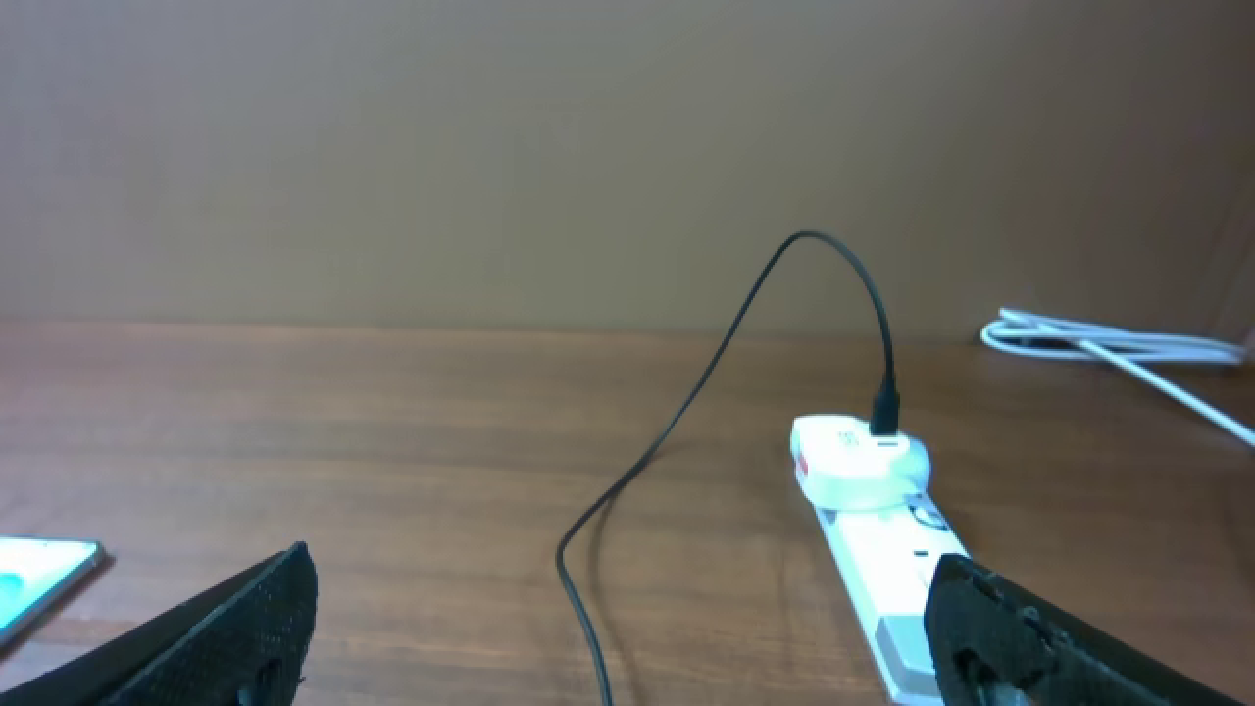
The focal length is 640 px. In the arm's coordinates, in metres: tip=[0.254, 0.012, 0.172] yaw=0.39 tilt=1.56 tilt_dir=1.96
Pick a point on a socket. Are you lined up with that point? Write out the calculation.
Socket: pixel (877, 534)
Spot straight below the gripper: below the picture
Offset right in the picture: about 0.136 m
Offset up in the picture: about 0.193 m
Picture right, in the arm's axes = (cos(yaw), sin(yaw)) = (cos(0.39), sin(0.39)) = (0.925, 0.380)
Picture up, in the arm's axes = (-sin(yaw), cos(yaw)) = (-0.380, 0.925)
Move = offset right * picture right + offset up * picture up = 0.136 * (0.925, 0.380) + 0.193 * (-0.380, 0.925) = (0.052, 0.230) m
New position = tip + move = (0.254, 0.012) + (0.052, 0.230) = (0.306, 0.242) m
Distance to move = sqrt(0.052^2 + 0.230^2) = 0.236 m
Lined up (within 0.02 m)? 0.236 >= 0.02, so no
